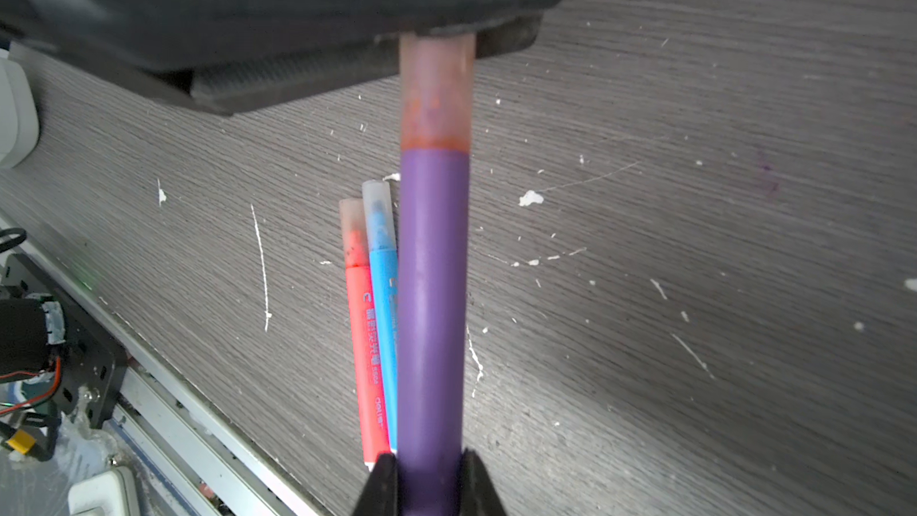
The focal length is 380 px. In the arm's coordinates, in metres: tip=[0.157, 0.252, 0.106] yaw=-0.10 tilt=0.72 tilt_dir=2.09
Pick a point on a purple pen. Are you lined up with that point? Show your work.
Purple pen: pixel (433, 292)
Where the gripper would land if it went straight down: (521, 385)
Error right in the picture ~ 0.010 m, ignoring height (the point only appears left of the landing spot because of the viewpoint)
Error up in the picture ~ 0.040 m
Picture right, in the arm's axes = (cos(yaw), sin(yaw)) = (cos(-0.10), sin(-0.10)) = (0.995, -0.100)
Picture up, in the arm's axes = (-sin(yaw), cos(yaw)) = (0.100, 0.995)
Move = error right * picture right + error up * picture up = 0.010 * (0.995, -0.100) + 0.040 * (0.100, 0.995) = (0.014, 0.039) m
Goal = tip + move = (0.157, 0.252) + (0.014, 0.039) = (0.171, 0.291) m
Length of the move = sqrt(0.014**2 + 0.039**2) = 0.041 m
Lined up (within 0.02 m)? 0.041 >= 0.02, so no
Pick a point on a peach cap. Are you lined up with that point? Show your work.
Peach cap: pixel (435, 90)
Where the gripper would land if it went straight down: (521, 385)
Error right in the picture ~ 0.013 m, ignoring height (the point only appears left of the landing spot because of the viewpoint)
Error up in the picture ~ 0.078 m
Picture right, in the arm's axes = (cos(yaw), sin(yaw)) = (cos(-0.10), sin(-0.10)) = (0.995, -0.100)
Picture up, in the arm's axes = (-sin(yaw), cos(yaw)) = (0.100, 0.995)
Move = error right * picture right + error up * picture up = 0.013 * (0.995, -0.100) + 0.078 * (0.100, 0.995) = (0.021, 0.076) m
Goal = tip + move = (0.157, 0.252) + (0.021, 0.076) = (0.178, 0.328) m
Length of the move = sqrt(0.021**2 + 0.076**2) = 0.079 m
Lined up (within 0.02 m)? 0.079 >= 0.02, so no
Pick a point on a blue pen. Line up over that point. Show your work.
Blue pen: pixel (382, 262)
Where the gripper would land if it went straight down: (521, 385)
Error right in the picture ~ -0.067 m
Error up in the picture ~ 0.055 m
Picture right, in the arm's axes = (cos(yaw), sin(yaw)) = (cos(-0.10), sin(-0.10)) = (0.995, -0.100)
Picture up, in the arm's axes = (-sin(yaw), cos(yaw)) = (0.100, 0.995)
Move = error right * picture right + error up * picture up = -0.067 * (0.995, -0.100) + 0.055 * (0.100, 0.995) = (-0.061, 0.061) m
Goal = tip + move = (0.157, 0.252) + (-0.061, 0.061) = (0.096, 0.313) m
Length of the move = sqrt((-0.061)**2 + 0.061**2) = 0.086 m
Lined up to begin with (within 0.02 m)? 0.086 >= 0.02, so no
